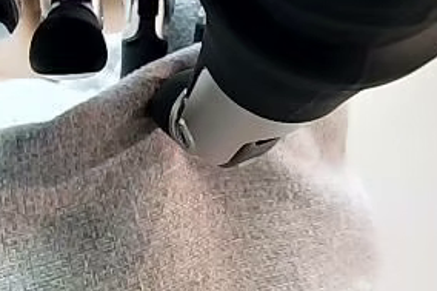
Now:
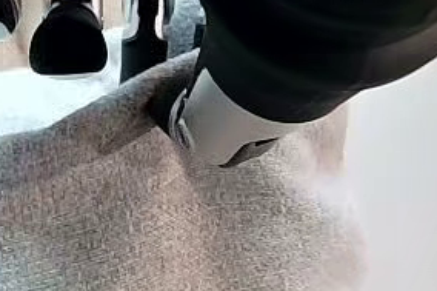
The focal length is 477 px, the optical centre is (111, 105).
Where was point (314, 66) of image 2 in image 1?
on the gripper
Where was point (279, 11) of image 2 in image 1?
on the gripper
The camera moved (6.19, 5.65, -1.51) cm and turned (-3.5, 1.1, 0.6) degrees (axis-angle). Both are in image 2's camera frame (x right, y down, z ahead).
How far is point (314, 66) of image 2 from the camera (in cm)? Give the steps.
Match in image 1: it moves with the camera, so can't triangulate
Depth ≈ 6.7 cm
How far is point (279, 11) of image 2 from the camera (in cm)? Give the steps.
Match in image 1: it moves with the camera, so can't triangulate
Depth ≈ 6.2 cm
